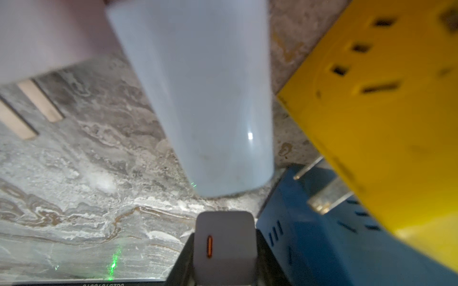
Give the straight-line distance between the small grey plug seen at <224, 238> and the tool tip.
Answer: approx. 2.9 centimeters
